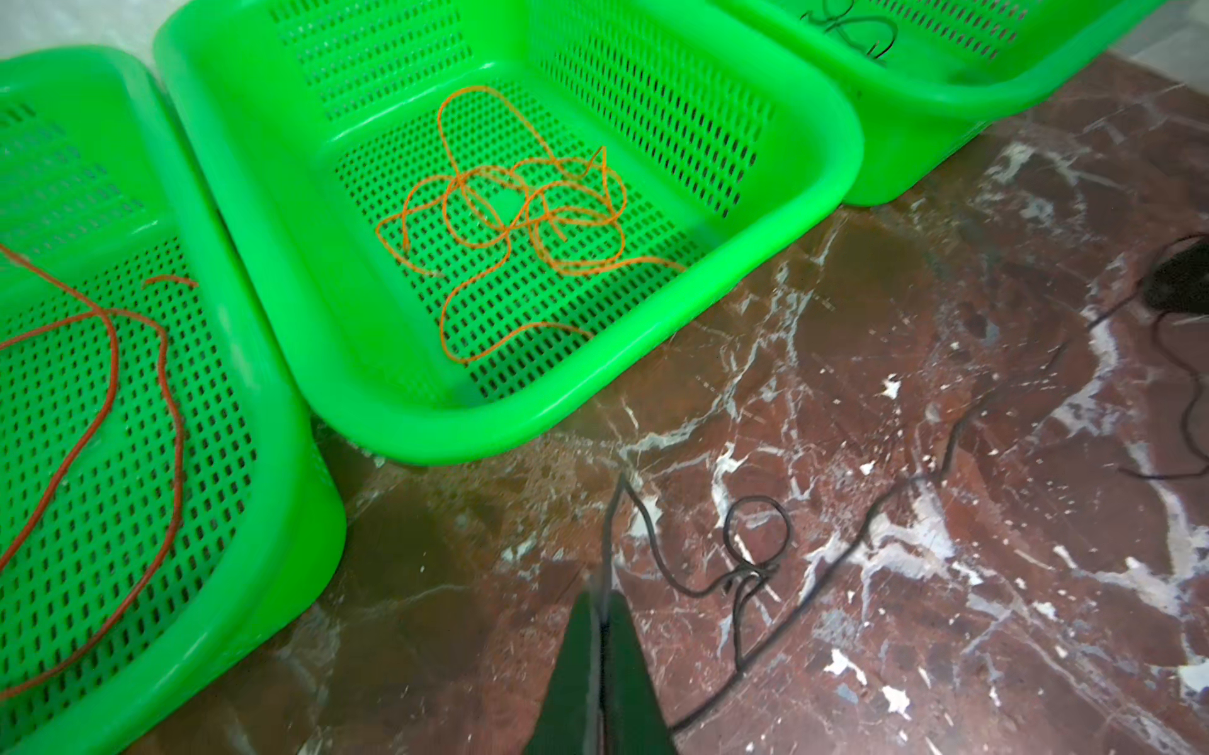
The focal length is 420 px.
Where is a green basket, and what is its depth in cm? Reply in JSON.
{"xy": [308, 87], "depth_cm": 31.8}
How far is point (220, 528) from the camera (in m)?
0.21
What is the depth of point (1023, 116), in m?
0.34
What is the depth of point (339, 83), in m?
0.33
